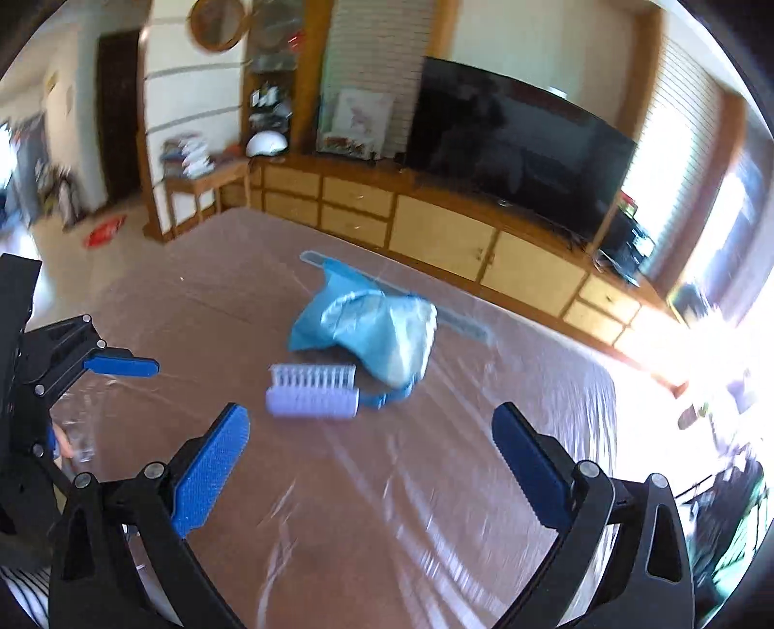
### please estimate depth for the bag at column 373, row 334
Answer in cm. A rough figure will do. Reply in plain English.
From the viewpoint of this photo, the bag at column 373, row 334 is 25 cm away.

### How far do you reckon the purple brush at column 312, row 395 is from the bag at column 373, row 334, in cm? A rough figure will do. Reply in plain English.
The direct distance between the purple brush at column 312, row 395 and the bag at column 373, row 334 works out to 7 cm.

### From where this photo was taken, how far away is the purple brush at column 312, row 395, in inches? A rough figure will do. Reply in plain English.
The purple brush at column 312, row 395 sits 8 in from the camera.

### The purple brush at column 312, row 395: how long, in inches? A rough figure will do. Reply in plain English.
The longest visible dimension of the purple brush at column 312, row 395 is 3 in.

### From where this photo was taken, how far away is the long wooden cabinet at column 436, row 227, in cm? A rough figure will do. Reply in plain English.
From where the picture was taken, the long wooden cabinet at column 436, row 227 is about 155 cm away.

